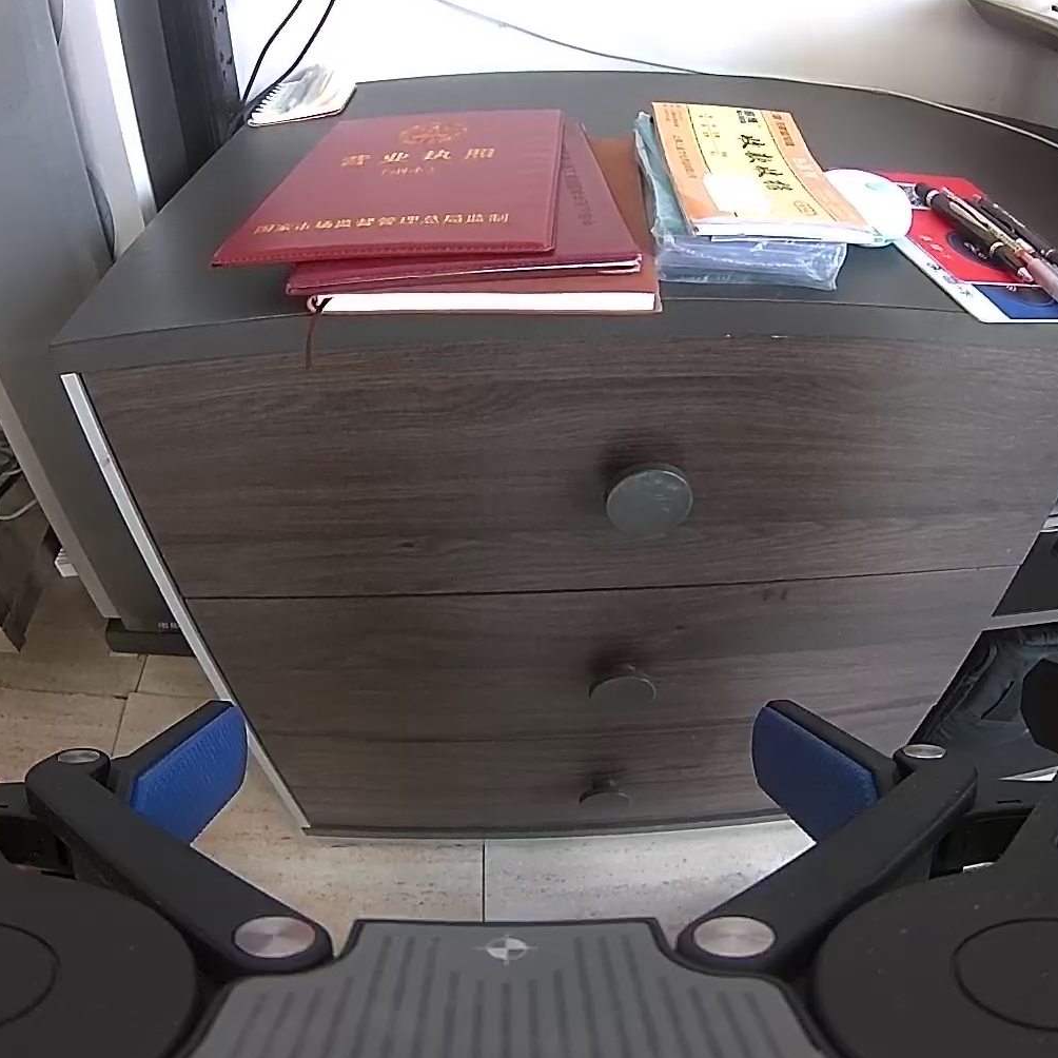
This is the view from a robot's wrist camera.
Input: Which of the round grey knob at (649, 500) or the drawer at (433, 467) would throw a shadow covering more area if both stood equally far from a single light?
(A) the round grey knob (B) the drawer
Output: B
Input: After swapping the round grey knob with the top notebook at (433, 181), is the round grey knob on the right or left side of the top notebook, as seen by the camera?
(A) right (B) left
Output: B
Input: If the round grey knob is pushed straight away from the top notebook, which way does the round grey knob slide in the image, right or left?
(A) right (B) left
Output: A
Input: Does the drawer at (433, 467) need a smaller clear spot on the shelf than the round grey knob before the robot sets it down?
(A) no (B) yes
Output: A
